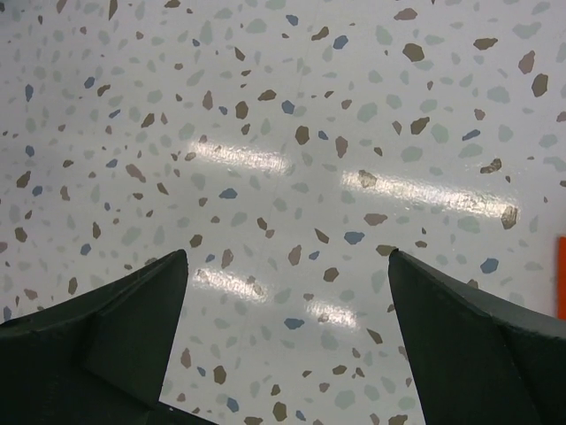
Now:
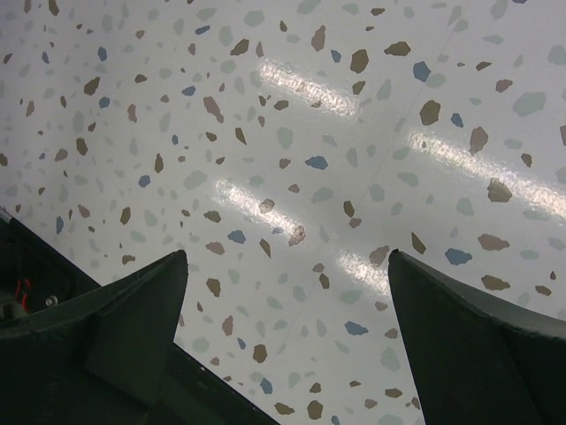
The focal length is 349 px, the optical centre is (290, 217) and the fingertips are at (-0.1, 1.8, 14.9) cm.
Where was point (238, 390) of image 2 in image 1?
[208, 418]
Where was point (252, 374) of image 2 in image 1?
[217, 398]
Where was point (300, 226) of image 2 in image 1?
[227, 249]
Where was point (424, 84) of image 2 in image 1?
[292, 116]
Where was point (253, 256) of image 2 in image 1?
[194, 287]
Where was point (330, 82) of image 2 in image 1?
[224, 130]
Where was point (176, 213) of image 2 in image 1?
[119, 269]
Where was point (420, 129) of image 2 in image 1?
[299, 148]
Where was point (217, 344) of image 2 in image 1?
[180, 380]
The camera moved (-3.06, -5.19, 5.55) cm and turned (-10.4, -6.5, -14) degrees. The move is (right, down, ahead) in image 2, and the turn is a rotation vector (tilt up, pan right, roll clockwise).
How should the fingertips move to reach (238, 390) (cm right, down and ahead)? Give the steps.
Same point in image 1: (208, 418)
Lens distortion: small
Without the rotation = (208, 418) rotated by (10.4, 6.5, 14) degrees = (219, 320)
Disparity in y = 320 - 390 = -70 px
Pixels from centre = 320 - 217 = 103 px
Depth = (focal length · move down - pixels from centre · move ahead) / disparity = (349 · (-5.19) - 103 · 5.55) / (-70) = (-1811.31 - 571.65) / (-70) = -2382.96 / (-70) = 34.0 cm
Right of the camera = (x - centre x) · depth / focal length = (238 - 290) · 34.0 / 349 = -5.1 cm
Down from the camera = (y - centre y) · depth / focal length = (390 - 217) · 34.0 / 349 = 16.9 cm
From the fingertips = (right, down, depth) - fingertips = (-5.1, 16.9, 34.0) - (-0.1, 1.8, 14.9) = (-5.0, 15.1, 19.1) cm
Between the fingers? no
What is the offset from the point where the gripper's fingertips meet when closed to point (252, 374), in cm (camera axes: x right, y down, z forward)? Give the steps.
Same point in image 1: (217, 398)
Lens distortion: small
Without the rotation = (217, 398) rotated by (10.4, 6.5, 14) degrees = (230, 306)
Disparity in y = 306 - 374 = -68 px
Pixels from centre = 306 - 217 = 89 px
Depth = (focal length · move down - pixels from centre · move ahead) / disparity = (349 · (-5.19) - 89 · 5.55) / (-68) = (-1811.31 - 493.95) / (-68) = -2305.26 / (-68) = 33.9 cm
Right of the camera = (x - centre x) · depth / focal length = (252 - 290) · 33.9 / 349 = -3.7 cm
Down from the camera = (y - centre y) · depth / focal length = (374 - 217) · 33.9 / 349 = 15.3 cm
From the fingertips = (right, down, depth) - fingertips = (-3.7, 15.3, 33.9) - (-0.1, 1.8, 14.9) = (-3.6, 13.5, 19.0) cm
Between the fingers? no
